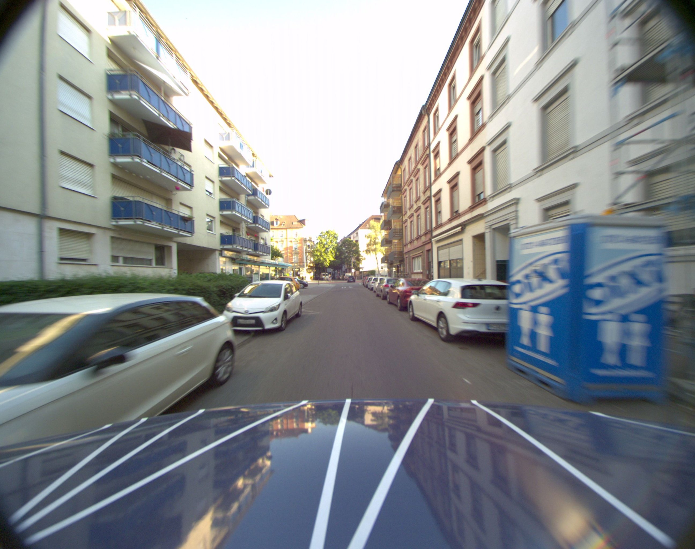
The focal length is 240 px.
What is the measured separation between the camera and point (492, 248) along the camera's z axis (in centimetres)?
1099

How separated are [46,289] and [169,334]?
22.3 feet

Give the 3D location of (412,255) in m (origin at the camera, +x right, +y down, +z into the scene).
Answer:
(6.53, -2.21, 25.18)

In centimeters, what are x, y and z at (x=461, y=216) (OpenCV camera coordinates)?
(642, -347, 1387)

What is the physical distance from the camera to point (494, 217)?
10702 mm

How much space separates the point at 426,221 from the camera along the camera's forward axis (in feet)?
67.4

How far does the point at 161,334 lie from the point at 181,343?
240mm

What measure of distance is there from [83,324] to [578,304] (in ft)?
16.8

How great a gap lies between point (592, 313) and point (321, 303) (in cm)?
1362

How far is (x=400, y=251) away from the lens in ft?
96.9

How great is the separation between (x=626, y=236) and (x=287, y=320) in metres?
7.42

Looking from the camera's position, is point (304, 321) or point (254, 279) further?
point (254, 279)

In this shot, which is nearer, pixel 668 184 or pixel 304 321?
pixel 668 184

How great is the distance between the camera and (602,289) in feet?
9.09

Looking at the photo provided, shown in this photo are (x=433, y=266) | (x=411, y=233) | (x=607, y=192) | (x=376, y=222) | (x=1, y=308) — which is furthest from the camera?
(x=376, y=222)

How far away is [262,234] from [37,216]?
21054 mm

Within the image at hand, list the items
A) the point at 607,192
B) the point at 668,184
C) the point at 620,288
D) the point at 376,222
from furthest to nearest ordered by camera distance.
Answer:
the point at 376,222 > the point at 607,192 > the point at 668,184 > the point at 620,288

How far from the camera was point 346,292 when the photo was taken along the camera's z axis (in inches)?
989

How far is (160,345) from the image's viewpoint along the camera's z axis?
275 centimetres

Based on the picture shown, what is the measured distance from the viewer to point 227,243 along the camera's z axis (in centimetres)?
1947

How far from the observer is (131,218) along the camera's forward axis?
10.6 metres

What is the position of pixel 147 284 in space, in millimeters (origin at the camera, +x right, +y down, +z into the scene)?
(-5920, 221, 7160)

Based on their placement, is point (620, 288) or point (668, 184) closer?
point (620, 288)
